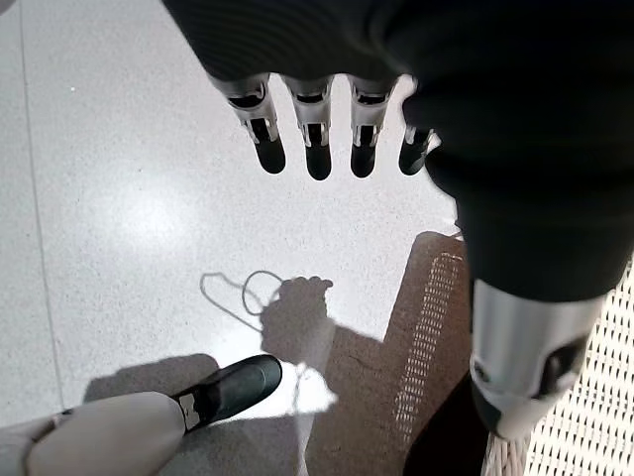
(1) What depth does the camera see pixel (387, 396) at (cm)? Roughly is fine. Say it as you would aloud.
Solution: Fifty-one centimetres.
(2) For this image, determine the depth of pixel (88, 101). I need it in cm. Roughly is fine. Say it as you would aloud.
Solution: Fifty-seven centimetres.
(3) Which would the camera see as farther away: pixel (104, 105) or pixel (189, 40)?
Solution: Pixel (104, 105).
